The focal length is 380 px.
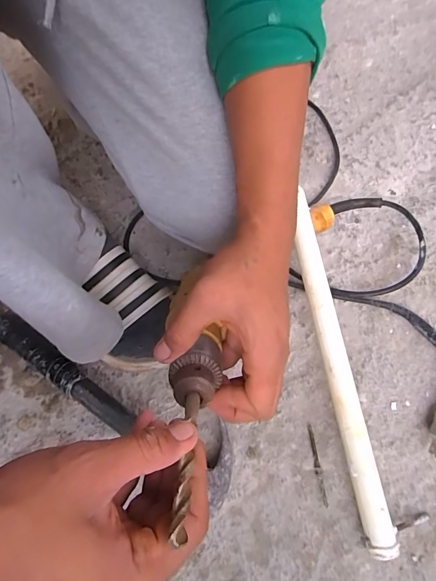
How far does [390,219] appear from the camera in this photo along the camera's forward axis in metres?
0.507

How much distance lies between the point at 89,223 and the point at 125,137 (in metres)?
0.114

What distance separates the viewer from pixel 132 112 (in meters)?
0.322

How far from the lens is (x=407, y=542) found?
35.1cm

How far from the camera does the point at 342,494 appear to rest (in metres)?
0.370

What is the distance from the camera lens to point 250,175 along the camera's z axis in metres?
0.286

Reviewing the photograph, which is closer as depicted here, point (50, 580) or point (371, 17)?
point (50, 580)

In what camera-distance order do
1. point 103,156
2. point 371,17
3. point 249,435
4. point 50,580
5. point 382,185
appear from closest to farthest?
point 50,580, point 249,435, point 382,185, point 103,156, point 371,17

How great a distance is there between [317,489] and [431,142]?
1.644 feet

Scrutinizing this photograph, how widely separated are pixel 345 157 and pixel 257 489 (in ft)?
1.499

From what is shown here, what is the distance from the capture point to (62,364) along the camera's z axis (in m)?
0.429

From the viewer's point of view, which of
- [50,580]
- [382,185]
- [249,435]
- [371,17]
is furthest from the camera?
[371,17]

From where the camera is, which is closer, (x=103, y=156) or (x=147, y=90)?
(x=147, y=90)

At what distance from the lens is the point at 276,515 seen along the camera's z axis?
1.208 ft

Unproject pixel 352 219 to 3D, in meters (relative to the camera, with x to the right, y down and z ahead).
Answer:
(0.182, -0.097, 0.511)

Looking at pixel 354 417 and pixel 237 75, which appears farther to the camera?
pixel 354 417

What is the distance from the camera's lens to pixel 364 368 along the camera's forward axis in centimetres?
42.0

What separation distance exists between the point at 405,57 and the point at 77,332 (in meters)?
0.686

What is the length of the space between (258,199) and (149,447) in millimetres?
185

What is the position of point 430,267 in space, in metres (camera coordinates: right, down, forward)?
(0.263, -0.029, 0.466)

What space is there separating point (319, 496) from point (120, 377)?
249mm

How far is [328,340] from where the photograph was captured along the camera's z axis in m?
0.392

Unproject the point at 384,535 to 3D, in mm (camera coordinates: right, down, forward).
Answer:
(148, 217, 333)
